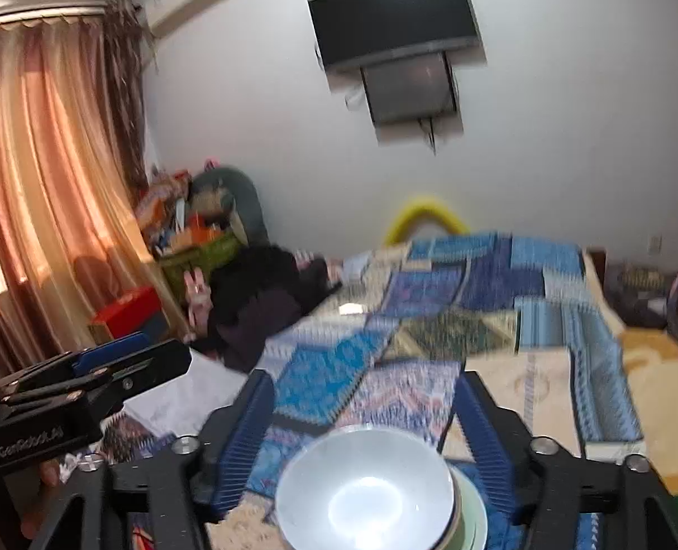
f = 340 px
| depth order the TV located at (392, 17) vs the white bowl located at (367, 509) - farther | the TV |
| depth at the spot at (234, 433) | 0.10 m |
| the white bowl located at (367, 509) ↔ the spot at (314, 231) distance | 1.73 m |
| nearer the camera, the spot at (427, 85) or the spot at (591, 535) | the spot at (591, 535) |
